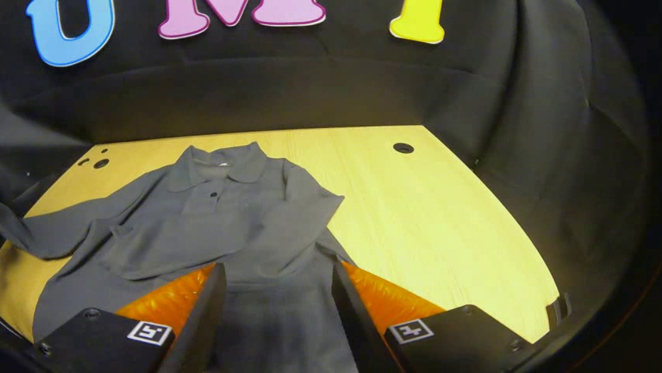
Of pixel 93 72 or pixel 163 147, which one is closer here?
pixel 93 72

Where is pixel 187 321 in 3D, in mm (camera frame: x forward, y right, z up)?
(77, -53, -65)

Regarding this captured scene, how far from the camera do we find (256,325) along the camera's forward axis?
9.25 inches

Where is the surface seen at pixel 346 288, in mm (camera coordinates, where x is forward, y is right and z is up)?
(123, 11, -61)

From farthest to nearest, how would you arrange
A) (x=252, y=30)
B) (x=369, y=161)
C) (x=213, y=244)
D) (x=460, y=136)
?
(x=460, y=136), (x=369, y=161), (x=252, y=30), (x=213, y=244)

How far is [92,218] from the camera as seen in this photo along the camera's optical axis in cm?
31.5

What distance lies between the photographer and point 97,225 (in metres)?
0.295

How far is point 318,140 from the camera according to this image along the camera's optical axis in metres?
0.625

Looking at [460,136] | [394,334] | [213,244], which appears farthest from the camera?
[460,136]

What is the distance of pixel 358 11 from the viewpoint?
1.331 ft

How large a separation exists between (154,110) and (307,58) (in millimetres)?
421

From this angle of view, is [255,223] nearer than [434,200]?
Yes

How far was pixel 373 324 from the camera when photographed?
90 mm

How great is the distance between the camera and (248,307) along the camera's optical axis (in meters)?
0.253

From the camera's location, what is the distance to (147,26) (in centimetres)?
31.1

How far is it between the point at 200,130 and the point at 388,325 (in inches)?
26.56

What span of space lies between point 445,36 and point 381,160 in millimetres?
397

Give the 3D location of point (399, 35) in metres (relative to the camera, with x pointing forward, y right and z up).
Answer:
(0.464, 0.179, 0.375)

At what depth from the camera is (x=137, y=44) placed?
0.336 meters

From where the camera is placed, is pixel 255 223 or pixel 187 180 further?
pixel 187 180

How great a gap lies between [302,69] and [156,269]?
52.9cm

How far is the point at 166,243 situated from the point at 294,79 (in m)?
0.471

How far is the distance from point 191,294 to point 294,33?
1.755 ft
